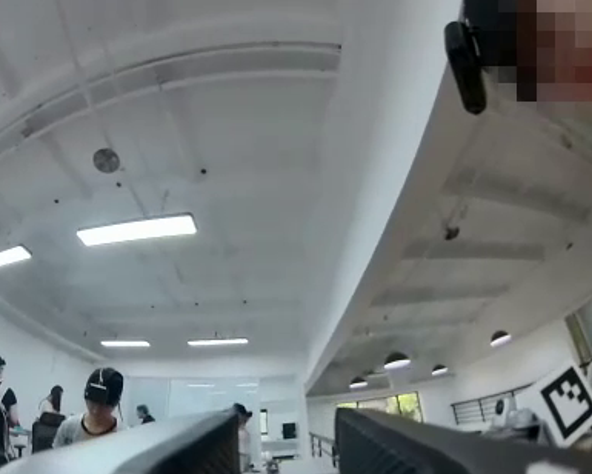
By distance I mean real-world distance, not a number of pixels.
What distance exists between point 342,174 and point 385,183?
81.3cm

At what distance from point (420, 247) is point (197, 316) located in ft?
15.71

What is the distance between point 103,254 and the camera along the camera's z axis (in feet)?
10.25

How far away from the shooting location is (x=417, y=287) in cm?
473.1

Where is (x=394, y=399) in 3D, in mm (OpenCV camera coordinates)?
(3096, 4733, 5590)

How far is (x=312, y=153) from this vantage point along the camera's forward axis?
2.50m

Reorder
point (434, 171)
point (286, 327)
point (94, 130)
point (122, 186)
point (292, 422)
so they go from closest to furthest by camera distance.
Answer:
1. point (434, 171)
2. point (94, 130)
3. point (122, 186)
4. point (292, 422)
5. point (286, 327)

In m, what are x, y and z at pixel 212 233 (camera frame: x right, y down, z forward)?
(-1.161, -0.082, 3.183)

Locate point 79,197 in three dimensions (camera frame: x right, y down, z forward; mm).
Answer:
(-2709, -658, 2340)

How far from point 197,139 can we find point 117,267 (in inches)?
109.41

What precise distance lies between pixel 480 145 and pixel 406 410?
7.00m

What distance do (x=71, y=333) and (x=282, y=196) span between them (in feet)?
18.10

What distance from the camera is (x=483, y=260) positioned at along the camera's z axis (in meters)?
4.23

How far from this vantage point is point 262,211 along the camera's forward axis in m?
3.02

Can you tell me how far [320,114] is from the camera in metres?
2.20

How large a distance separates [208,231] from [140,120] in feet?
5.39

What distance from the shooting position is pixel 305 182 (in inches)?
108.93

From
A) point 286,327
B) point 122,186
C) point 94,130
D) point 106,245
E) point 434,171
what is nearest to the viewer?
point 434,171

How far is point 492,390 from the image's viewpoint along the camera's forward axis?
4.55 metres

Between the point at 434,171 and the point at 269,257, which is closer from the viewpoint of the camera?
the point at 434,171

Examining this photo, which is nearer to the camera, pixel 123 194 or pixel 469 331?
pixel 123 194

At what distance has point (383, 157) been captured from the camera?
1.20 metres

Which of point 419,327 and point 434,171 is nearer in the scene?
point 434,171
